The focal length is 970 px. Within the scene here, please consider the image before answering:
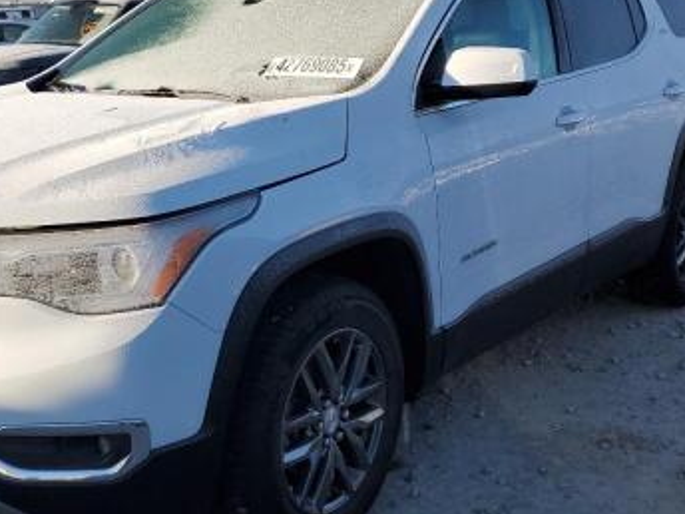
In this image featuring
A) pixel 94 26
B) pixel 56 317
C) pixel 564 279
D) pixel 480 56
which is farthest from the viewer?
pixel 94 26

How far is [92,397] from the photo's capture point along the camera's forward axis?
2.23m

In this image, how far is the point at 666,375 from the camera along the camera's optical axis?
4.41 meters

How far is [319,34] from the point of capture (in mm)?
3389

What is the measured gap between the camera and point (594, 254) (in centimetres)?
420

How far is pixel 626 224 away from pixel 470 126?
1.45 meters

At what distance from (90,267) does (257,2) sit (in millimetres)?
1804

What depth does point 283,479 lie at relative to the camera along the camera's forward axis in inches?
105

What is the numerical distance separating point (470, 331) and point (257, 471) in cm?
111

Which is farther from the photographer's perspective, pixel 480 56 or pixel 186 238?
pixel 480 56

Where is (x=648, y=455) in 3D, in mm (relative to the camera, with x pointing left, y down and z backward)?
(-1106, 722, -3674)

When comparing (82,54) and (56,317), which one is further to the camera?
(82,54)

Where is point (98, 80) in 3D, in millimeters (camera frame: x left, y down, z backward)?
(941, -681, -3689)

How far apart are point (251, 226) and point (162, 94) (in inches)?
41.0

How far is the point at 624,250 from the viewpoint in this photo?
14.7ft

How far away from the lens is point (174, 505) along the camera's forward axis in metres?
2.41

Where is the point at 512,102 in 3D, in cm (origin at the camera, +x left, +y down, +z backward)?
(-60, -55, -355)

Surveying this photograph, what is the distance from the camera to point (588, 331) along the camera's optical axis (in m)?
4.89

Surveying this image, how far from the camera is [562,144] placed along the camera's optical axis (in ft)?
12.6

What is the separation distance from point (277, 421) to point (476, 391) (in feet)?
5.68

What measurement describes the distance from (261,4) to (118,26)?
0.81 meters

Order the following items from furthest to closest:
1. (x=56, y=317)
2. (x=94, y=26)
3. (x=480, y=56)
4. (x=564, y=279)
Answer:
(x=94, y=26)
(x=564, y=279)
(x=480, y=56)
(x=56, y=317)

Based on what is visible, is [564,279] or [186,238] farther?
[564,279]
